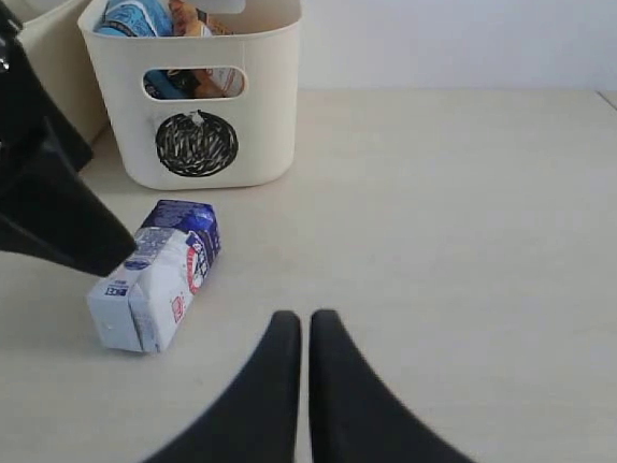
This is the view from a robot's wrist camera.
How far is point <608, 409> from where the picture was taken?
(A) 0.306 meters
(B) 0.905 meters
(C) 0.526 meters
A
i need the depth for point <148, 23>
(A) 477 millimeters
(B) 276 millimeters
A
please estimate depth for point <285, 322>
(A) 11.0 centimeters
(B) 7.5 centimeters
A
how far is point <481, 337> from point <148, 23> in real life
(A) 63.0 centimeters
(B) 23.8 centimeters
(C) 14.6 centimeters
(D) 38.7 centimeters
D
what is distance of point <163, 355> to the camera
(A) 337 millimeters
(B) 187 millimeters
A
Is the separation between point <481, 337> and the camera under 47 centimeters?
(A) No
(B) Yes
B
